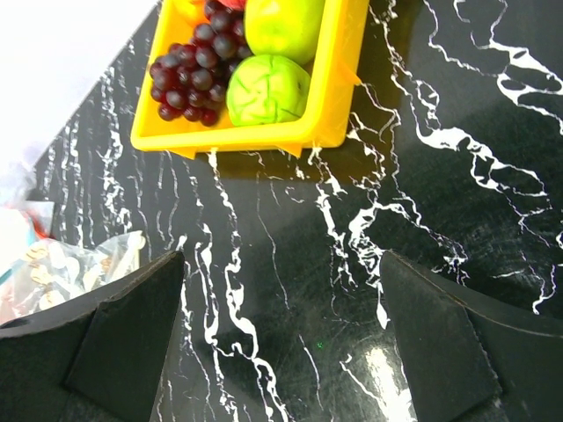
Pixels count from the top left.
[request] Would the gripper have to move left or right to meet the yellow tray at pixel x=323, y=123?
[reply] That's right.
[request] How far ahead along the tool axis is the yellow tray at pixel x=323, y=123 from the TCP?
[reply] 0.112 m along the approach axis.
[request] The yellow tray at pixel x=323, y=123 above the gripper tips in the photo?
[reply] Yes.
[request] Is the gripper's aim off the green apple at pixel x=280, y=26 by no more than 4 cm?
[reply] yes
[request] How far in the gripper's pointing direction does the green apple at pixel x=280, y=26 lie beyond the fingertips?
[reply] 0.201 m or so.
